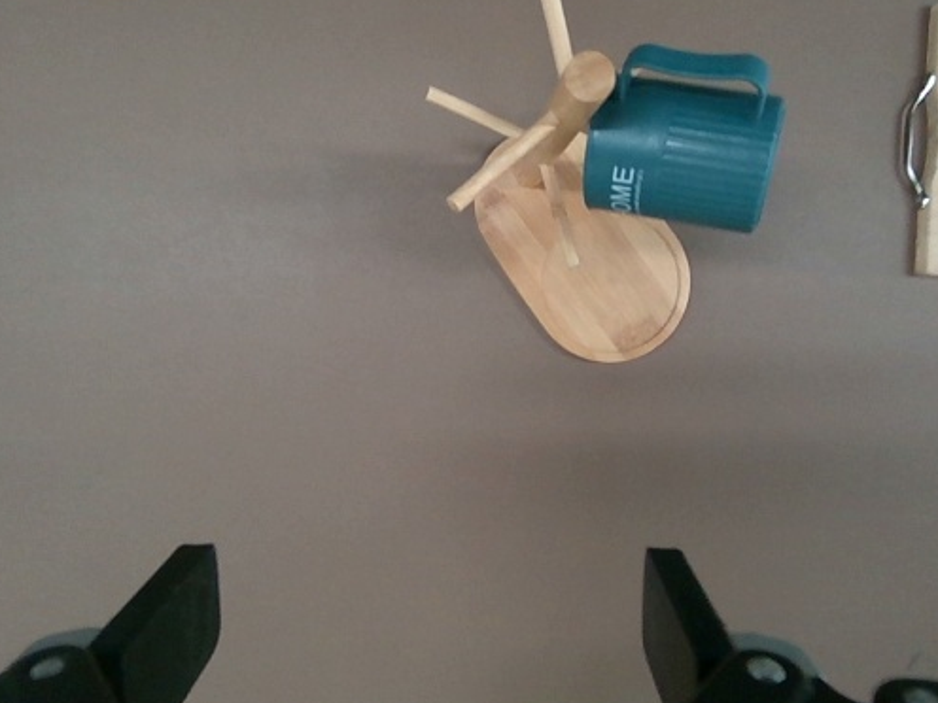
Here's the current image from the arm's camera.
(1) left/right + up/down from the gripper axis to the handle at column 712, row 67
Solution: right: 13 cm, up: 17 cm
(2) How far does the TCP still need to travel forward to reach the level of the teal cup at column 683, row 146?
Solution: around 23 cm
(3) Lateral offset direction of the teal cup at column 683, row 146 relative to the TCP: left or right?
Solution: right
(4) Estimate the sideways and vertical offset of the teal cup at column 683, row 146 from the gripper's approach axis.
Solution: right: 12 cm, up: 13 cm
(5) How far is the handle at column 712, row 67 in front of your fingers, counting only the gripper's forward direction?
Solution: around 22 cm
